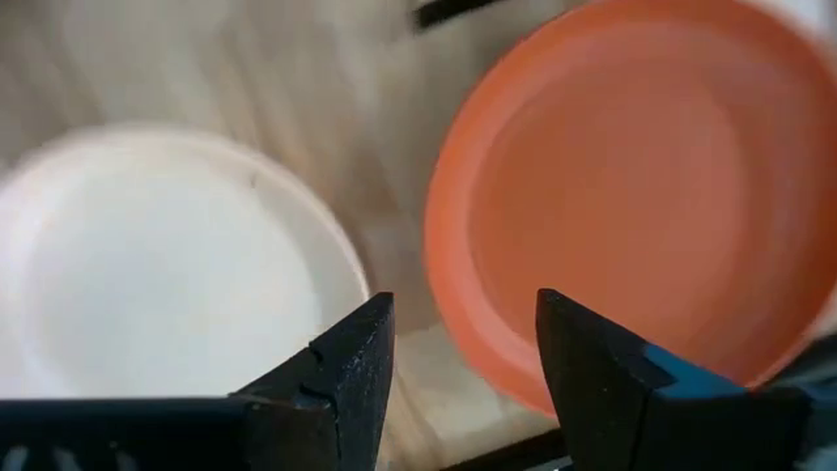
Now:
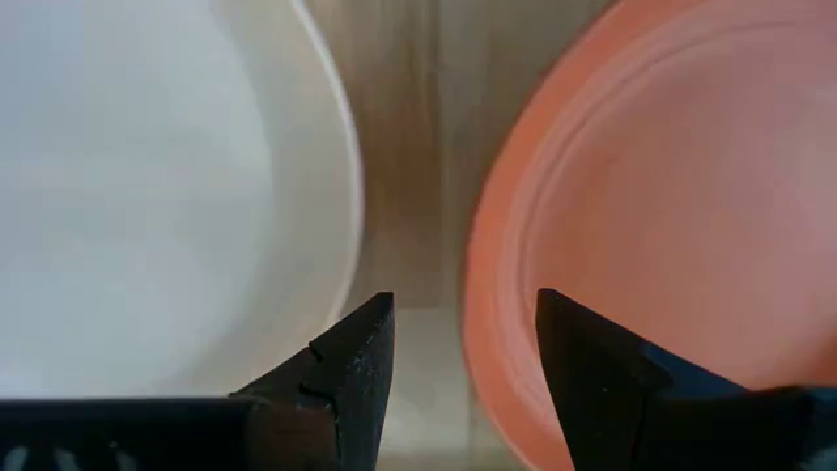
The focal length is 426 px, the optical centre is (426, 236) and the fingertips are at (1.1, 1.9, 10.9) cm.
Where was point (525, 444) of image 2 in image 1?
[518, 390]
